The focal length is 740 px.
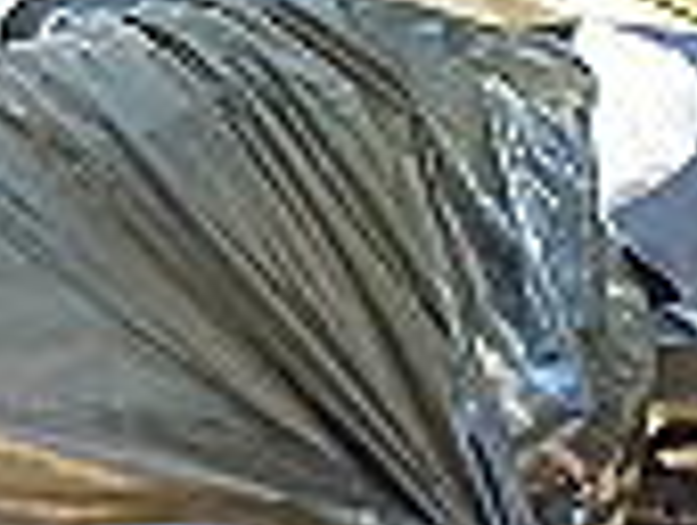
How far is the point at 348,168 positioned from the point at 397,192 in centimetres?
1.1

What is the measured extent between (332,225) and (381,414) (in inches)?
1.49

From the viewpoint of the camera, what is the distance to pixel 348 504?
0.12 meters

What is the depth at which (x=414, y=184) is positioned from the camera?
0.15 m

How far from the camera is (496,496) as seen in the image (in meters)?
0.13

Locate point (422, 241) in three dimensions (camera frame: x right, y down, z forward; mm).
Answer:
(14, -4, 144)

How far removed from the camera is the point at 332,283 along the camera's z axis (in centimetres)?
13.6

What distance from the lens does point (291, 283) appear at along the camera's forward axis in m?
0.14

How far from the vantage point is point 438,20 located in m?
0.18

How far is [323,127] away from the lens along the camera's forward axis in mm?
155

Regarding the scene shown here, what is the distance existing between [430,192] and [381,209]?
1.2cm

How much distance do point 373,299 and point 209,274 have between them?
0.099 ft

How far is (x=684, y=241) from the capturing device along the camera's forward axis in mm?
565

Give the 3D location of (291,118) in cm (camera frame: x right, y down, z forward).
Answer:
(-1.2, -3.0, 15.5)

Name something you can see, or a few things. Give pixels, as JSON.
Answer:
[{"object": "dark trash bag", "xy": [176, 258]}]
